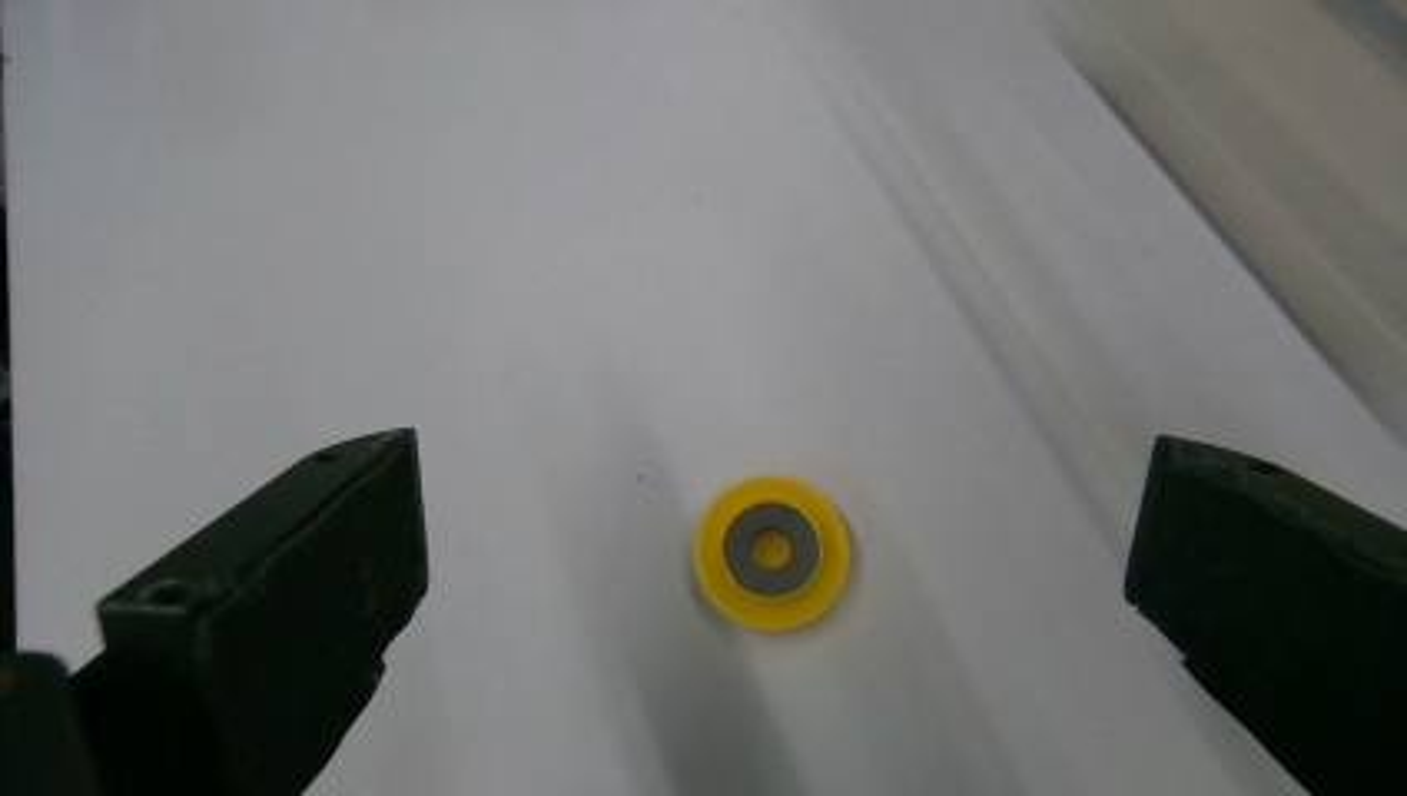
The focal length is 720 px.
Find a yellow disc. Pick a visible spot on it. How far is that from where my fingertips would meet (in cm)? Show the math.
Where the fingertips would meet: at (759, 439), depth: about 11.2 cm
Yellow disc: at (784, 611), depth: about 13.5 cm
Forward = object depth - fingertip depth = 13.5 - 11.2 = 2.3 cm
Right of the fingertips: about 0.7 cm
Down from the fingertips: about 3.4 cm
Total distance = sqrt(forward^2 + right^2 + down^2) = sqrt(2.3^2 + 0.7^2 + 3.4^2) = 4.2 cm
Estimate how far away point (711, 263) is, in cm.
17.2
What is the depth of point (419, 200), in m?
0.19
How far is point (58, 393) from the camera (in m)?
0.17
